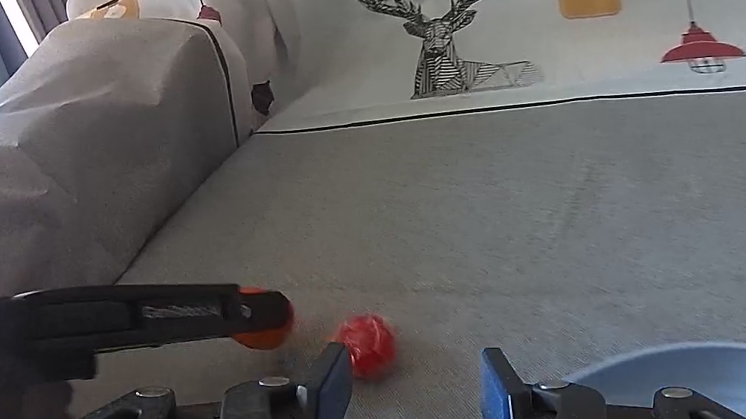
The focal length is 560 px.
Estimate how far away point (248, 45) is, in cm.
54.4
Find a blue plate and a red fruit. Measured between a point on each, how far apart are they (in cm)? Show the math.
Blue plate: at (703, 368), depth: about 20.2 cm
Red fruit: at (370, 342), depth: about 26.9 cm
Difference in the image plane: about 14.1 cm
Depth difference = 26.9 - 20.2 = 6.7 cm
Straight-line distance = sqrt(difference in the image plane^2 + depth difference^2) = sqrt(14.1^2 + 6.7^2) = 15.6 cm
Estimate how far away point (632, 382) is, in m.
0.21
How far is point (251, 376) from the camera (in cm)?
29.6
